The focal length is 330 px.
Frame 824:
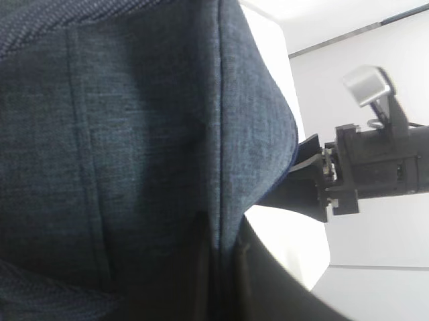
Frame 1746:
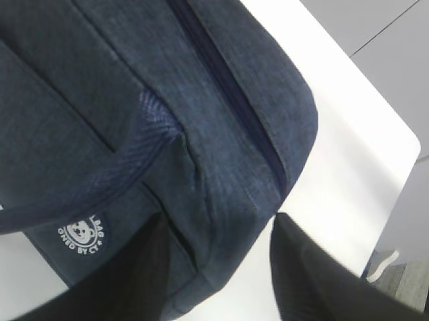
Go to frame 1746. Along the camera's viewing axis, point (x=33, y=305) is 23 centimetres out.
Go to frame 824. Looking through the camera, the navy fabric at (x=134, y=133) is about 12 centimetres away.
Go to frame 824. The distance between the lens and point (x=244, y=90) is 11 centimetres.
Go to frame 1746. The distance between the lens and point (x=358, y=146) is 50 centimetres.
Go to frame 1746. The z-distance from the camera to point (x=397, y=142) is 55 centimetres.
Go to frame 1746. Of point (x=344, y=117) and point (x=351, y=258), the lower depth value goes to point (x=351, y=258).
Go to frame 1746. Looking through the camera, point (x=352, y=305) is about 7 centimetres away.
